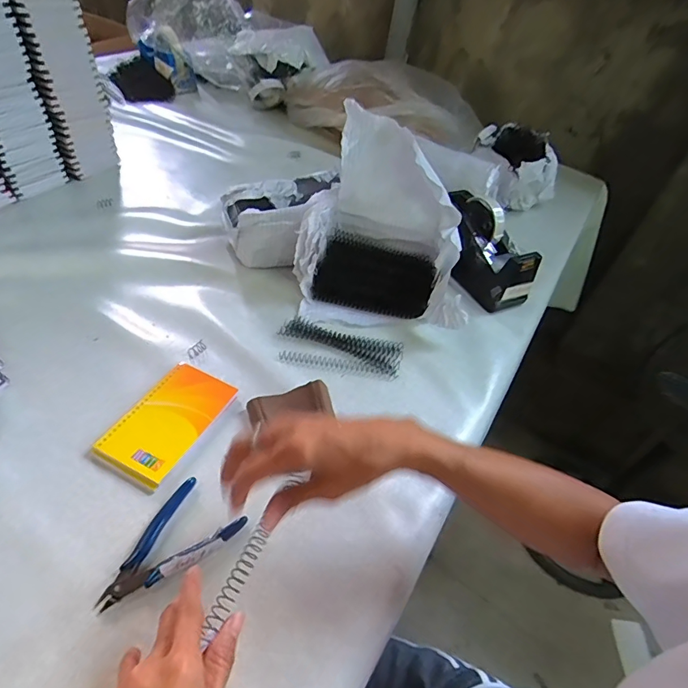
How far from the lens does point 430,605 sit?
1.16 m

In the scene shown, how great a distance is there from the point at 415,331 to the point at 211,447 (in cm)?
31.5

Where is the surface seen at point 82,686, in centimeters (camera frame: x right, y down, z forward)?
(-18.7, 24.5, 32.0)

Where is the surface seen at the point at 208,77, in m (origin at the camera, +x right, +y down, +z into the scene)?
(-0.326, -0.642, 1.076)

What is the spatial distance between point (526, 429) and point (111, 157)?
1.50 metres

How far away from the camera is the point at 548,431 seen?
5.212 feet

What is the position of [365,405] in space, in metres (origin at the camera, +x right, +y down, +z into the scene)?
(0.026, 0.075, 0.541)

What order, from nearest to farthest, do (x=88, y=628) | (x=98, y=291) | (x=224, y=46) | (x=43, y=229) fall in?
1. (x=88, y=628)
2. (x=98, y=291)
3. (x=43, y=229)
4. (x=224, y=46)

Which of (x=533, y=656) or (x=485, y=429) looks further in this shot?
(x=533, y=656)

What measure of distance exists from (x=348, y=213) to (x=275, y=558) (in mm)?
462

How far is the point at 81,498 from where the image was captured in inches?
16.25

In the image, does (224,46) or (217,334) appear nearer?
(217,334)

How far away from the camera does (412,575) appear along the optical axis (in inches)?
16.02

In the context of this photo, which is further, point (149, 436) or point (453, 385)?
point (453, 385)

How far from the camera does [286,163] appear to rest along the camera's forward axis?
0.93 metres

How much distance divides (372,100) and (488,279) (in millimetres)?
588

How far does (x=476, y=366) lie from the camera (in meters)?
0.60

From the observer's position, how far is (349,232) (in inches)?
26.27

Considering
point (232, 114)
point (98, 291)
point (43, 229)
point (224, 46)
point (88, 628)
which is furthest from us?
point (232, 114)

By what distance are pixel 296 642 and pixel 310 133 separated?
1038mm

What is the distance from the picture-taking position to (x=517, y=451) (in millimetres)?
1673

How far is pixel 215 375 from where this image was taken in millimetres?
538

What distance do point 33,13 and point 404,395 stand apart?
72.0 centimetres
